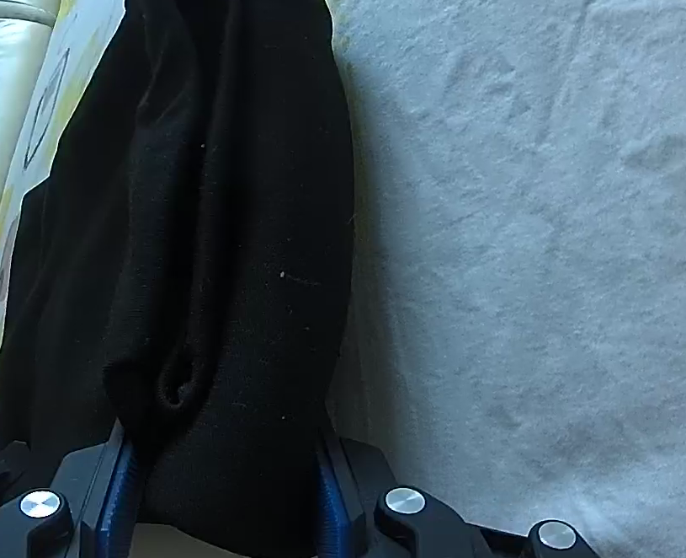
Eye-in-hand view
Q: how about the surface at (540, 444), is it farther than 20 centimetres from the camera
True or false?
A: false
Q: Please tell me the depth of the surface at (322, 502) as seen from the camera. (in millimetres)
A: around 85 millimetres
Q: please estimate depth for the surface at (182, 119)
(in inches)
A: around 4.0 inches
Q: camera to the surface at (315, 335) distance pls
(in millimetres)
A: around 94 millimetres
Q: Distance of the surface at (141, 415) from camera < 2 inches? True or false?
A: false
